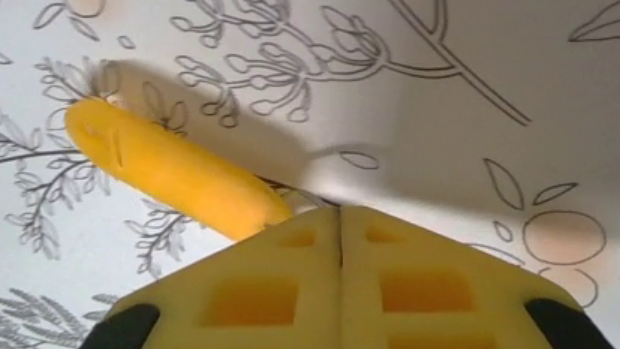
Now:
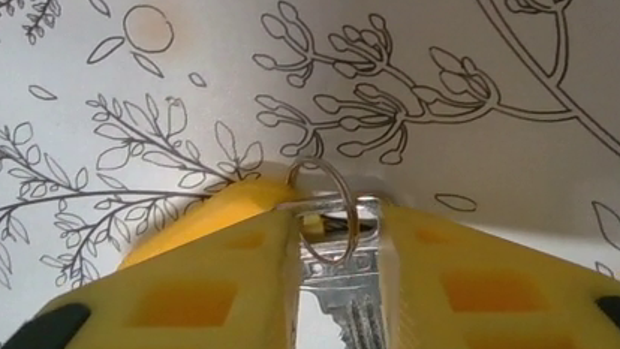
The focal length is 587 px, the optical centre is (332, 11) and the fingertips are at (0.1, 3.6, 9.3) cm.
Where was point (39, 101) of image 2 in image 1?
out of view
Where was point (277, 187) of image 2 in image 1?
[203, 146]
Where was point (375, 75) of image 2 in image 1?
[276, 35]
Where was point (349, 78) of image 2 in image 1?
[254, 38]
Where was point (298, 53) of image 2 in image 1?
[209, 15]
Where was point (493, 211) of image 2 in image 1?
[394, 169]
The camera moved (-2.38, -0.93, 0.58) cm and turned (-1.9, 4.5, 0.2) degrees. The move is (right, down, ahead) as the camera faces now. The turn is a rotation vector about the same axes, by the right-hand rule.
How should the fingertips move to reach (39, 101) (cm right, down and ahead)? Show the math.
Same point in image 1: out of view, so can't triangulate
Depth by eye ~ 10.9 cm
Right of the camera = (x - centre x) * depth / focal length = (39 - 332) * 10.9 / 587 = -5.4 cm
Down from the camera = (y - centre y) * depth / focal length = (101 - 11) * 10.9 / 587 = 1.7 cm
Offset = (right, down, depth) - fingertips = (-5.4, 1.7, 10.9) - (0.1, 3.6, 9.3) = (-5.5, -1.9, 1.6) cm
Between the fingers? no
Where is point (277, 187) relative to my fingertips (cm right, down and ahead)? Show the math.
Same point in image 1: (203, 146)
Lens distortion: small
Without the rotation = (203, 146) rotated by (1.9, -4.5, -0.2) degrees = (155, 129)
Shift in x = 155 - 277 = -122 px
Pixels from centre = 155 - 332 = -177 px
Depth = (focal length * move right - pixels from centre * move ahead) / shift = (587 * (-2.38) - (-177) * 0.58) / (-122) = (-1397.06 - (-102.66)) / (-122) = -1294.4 / (-122) = 10.6 cm
Right of the camera = (x - centre x) * depth / focal length = (277 - 332) * 10.6 / 587 = -1.0 cm
Down from the camera = (y - centre y) * depth / focal length = (187 - 11) * 10.6 / 587 = 3.2 cm
Offset = (right, down, depth) - fingertips = (-1.0, 3.2, 10.6) - (0.1, 3.6, 9.3) = (-1.1, -0.4, 1.3) cm
Between the fingers? maybe
